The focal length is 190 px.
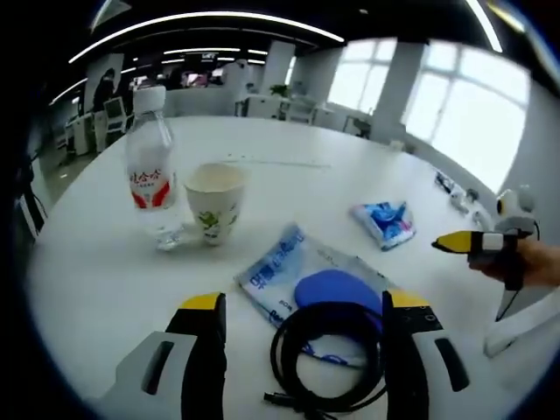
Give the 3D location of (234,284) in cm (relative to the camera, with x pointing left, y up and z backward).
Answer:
(6.7, -7.2, -17.8)

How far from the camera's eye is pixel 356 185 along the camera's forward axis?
0.453m

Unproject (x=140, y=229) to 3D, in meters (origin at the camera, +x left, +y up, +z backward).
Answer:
(0.218, -0.019, -0.188)

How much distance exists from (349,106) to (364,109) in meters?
0.507

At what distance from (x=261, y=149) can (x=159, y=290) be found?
0.450 metres

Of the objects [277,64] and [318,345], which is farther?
[277,64]

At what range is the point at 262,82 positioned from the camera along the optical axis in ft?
13.699

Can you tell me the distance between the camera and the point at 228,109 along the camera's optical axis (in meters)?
0.896

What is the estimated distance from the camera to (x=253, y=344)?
5.25 inches

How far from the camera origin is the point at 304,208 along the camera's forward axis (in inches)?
12.43

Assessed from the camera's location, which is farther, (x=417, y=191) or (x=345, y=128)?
(x=345, y=128)

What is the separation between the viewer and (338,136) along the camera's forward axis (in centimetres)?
92.1

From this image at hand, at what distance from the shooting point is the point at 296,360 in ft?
0.409

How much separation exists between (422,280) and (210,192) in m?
0.321

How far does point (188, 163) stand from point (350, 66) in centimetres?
444.0

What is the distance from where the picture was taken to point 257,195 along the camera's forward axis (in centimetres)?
31.5

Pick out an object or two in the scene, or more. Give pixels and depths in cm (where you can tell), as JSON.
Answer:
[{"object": "white table", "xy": [96, 280]}, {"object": "white paper cup", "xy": [215, 201], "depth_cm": 16.8}, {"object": "clear water bottle", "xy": [150, 166]}, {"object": "flat white-and-blue wipes pack", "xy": [279, 279], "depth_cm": 18.8}, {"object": "blue tissue pack", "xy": [386, 222], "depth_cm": 31.3}, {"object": "coiled black cable", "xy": [329, 353]}]

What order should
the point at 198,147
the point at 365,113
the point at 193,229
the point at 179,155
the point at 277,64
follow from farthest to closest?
1. the point at 277,64
2. the point at 365,113
3. the point at 198,147
4. the point at 179,155
5. the point at 193,229
